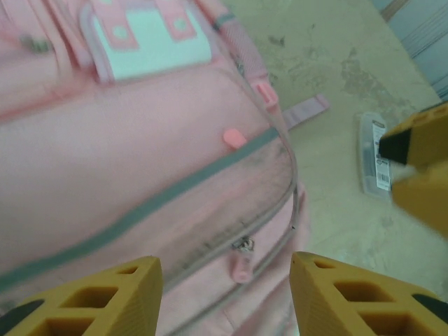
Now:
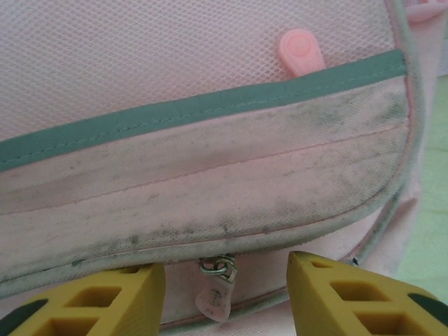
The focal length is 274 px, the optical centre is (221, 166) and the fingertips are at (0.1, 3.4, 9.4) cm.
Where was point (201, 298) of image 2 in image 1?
[237, 270]
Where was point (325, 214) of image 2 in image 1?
[276, 201]
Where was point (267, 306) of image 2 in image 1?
[265, 264]
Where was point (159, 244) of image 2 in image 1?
[221, 241]
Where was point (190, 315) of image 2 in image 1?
[229, 287]
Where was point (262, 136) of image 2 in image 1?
[234, 178]
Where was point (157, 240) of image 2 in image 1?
[218, 240]
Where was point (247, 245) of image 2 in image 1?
[254, 227]
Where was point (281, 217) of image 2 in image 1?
[260, 208]
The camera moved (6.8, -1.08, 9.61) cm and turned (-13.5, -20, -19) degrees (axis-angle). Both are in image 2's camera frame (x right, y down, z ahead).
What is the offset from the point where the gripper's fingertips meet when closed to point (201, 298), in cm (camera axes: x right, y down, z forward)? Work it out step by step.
Match in image 1: (237, 270)
Lens distortion: small
Corrected for the turn = (237, 270) rotated by (13.5, 20, 19) degrees = (308, 221)
Disparity in x = 308 - 201 = 107 px
Pixels from centre = 308 - 221 = 87 px
Depth = (focal length · move right - pixels from centre · move ahead) / disparity = (274 · 6.8 - 87 · 9.61) / 107 = (1863.2 - 836.07) / 107 = 1027.13 / 107 = 9.6 cm
Right of the camera = (x - centre x) · depth / focal length = (201 - 221) · 9.6 / 274 = -0.7 cm
Down from the camera = (y - centre y) · depth / focal length = (298 - 166) · 9.6 / 274 = 4.6 cm
From the fingertips = (right, down, depth) - fingertips = (-0.7, 4.6, 9.6) - (0.1, 3.4, 9.4) = (-0.8, 1.2, 0.2) cm
If I closed now, would that point be between the fingertips? maybe
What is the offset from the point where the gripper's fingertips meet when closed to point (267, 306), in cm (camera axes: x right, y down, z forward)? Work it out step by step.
Match in image 1: (265, 264)
Lens distortion: small
Corrected for the turn = (265, 264) rotated by (13.5, 20, 19) degrees = (338, 228)
Disparity in y = 228 - 306 = -78 px
Pixels from centre = 228 - 166 = 62 px
Depth = (focal length · move down - pixels from centre · move ahead) / disparity = (274 · (-1.08) - 62 · 9.61) / (-78) = (-295.92 - 595.82) / (-78) = -891.74 / (-78) = 11.4 cm
Right of the camera = (x - centre x) · depth / focal length = (267 - 221) · 11.4 / 274 = 1.9 cm
Down from the camera = (y - centre y) · depth / focal length = (306 - 166) · 11.4 / 274 = 5.8 cm
From the fingertips = (right, down, depth) - fingertips = (1.9, 5.8, 11.4) - (0.1, 3.4, 9.4) = (1.8, 2.4, 2.0) cm
If I closed now, would that point be between the fingertips? no
